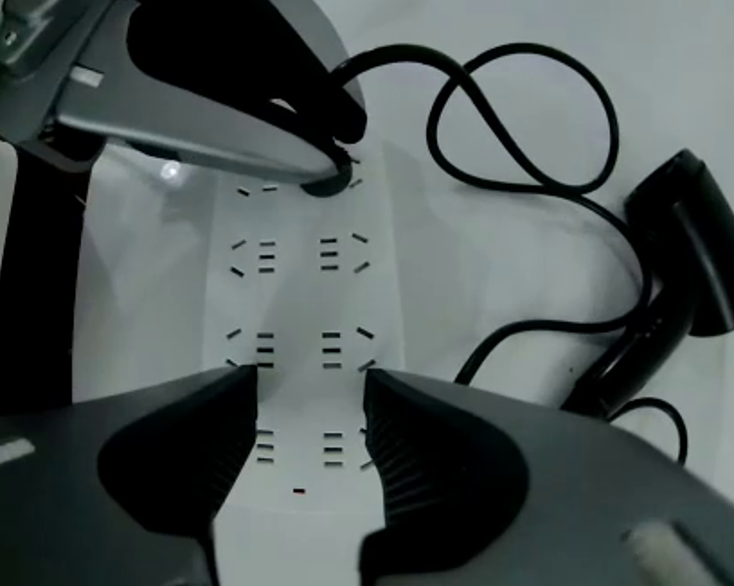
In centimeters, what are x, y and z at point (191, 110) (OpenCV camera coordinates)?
(-5.4, -5.7, 6.2)

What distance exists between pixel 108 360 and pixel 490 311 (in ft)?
0.868

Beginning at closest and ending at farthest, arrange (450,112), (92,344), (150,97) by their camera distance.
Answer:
(150,97)
(92,344)
(450,112)

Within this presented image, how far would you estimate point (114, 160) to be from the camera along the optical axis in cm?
15.0

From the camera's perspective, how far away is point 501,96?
0.202m

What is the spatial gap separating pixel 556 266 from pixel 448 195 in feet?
0.310

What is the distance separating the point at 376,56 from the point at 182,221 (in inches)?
6.30

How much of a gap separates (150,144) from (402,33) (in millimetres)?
277

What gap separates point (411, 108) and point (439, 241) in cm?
11.2

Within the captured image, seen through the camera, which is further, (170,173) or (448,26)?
(448,26)

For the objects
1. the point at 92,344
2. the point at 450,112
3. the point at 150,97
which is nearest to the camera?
the point at 150,97

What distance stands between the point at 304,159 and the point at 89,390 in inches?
9.26

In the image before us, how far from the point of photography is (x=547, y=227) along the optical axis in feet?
0.617

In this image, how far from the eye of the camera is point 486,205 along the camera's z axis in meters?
0.184

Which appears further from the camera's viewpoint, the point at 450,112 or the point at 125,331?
the point at 450,112

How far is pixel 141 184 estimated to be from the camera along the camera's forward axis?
0.152 m

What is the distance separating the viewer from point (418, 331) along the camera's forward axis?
171 mm

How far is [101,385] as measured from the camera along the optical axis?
14.4 cm

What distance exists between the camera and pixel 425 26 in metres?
0.205

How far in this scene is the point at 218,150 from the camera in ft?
0.235

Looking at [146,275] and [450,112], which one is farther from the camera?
[450,112]

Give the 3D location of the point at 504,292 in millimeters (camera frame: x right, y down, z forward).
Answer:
(91, 2, 179)

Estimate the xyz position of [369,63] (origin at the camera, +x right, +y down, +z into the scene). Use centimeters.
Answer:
(0.5, -8.7, 8.2)
